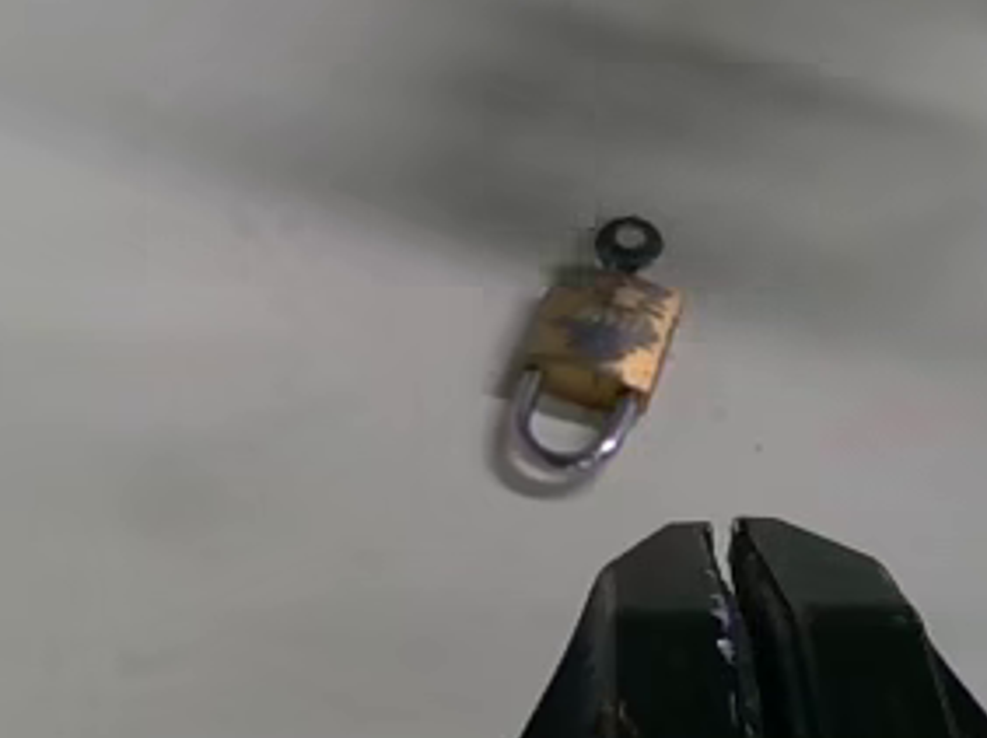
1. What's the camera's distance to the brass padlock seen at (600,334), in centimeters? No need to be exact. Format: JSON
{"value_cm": 23}
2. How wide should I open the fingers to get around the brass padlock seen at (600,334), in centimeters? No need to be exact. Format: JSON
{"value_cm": 2}
